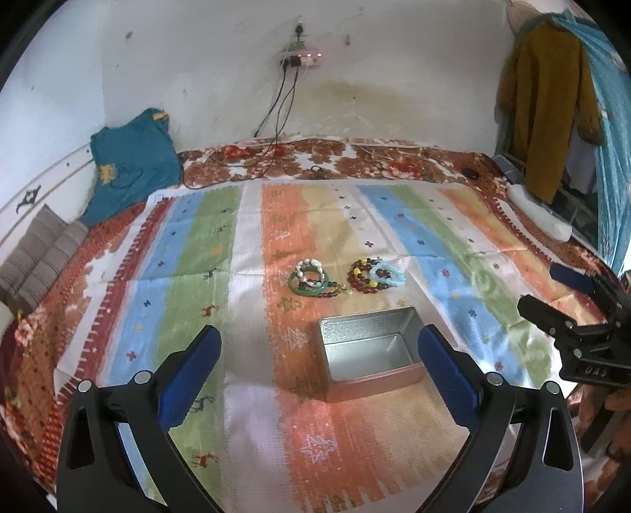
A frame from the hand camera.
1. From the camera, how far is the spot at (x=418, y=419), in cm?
The camera is 25.0 centimeters from the spot at (x=418, y=419).
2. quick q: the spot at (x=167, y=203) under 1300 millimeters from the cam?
yes
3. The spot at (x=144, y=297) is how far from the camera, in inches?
That's 14.8 inches.
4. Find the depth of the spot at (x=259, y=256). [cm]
Roughly 49.1 centimeters from the viewpoint.
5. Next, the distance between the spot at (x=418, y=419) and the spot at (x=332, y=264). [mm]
Just about 328 millimeters.
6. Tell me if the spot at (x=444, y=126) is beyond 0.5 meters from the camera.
yes
